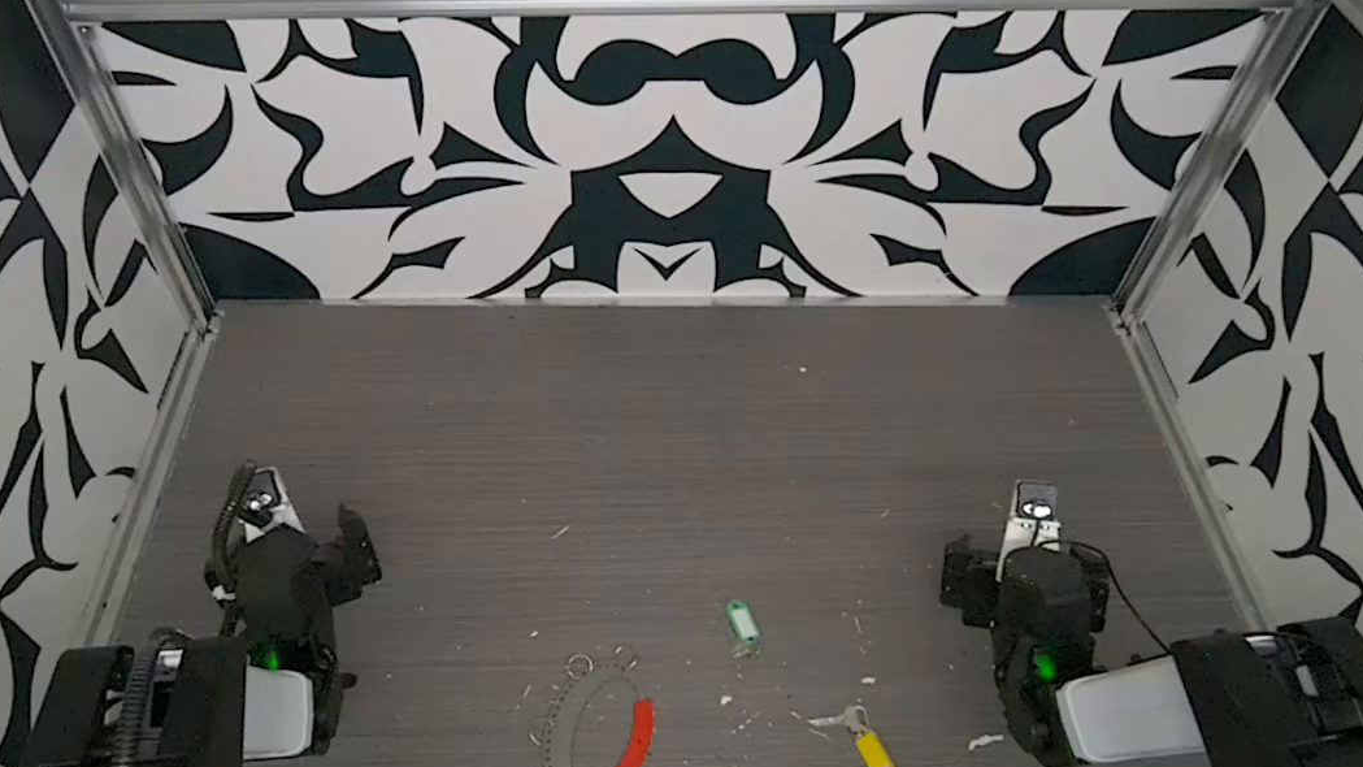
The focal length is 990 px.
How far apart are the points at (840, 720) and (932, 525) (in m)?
0.242
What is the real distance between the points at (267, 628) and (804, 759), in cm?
47.4
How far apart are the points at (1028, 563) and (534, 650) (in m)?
0.451
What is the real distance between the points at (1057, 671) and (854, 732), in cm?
20.3
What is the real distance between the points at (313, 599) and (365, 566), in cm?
14.4
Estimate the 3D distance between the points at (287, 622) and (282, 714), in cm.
9.0
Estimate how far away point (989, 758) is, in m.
0.874
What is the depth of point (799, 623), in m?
0.963
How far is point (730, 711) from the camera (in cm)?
90.3
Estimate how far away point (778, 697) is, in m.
0.912
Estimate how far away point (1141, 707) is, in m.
0.616
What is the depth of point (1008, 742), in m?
0.880
